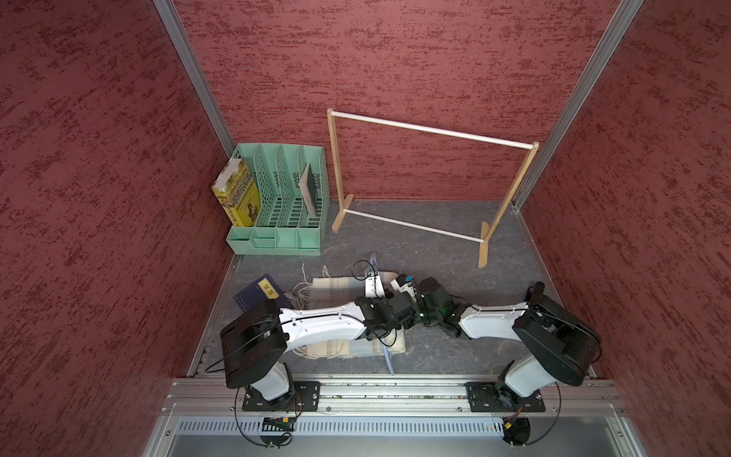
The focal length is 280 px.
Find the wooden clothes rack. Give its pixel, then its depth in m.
(345, 200), 1.225 m
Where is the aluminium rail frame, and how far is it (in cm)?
(363, 416), 74.5 cm
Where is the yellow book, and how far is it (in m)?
(235, 189), 0.957 m
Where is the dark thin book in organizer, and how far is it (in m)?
(307, 185), 1.028 m
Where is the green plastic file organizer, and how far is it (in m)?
(283, 230), 1.021 m
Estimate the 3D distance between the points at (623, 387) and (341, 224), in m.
1.012
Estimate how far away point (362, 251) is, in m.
1.064
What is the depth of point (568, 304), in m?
0.967
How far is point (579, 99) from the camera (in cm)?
89.4
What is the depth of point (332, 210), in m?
1.198
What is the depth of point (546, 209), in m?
1.073
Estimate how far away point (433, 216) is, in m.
1.185
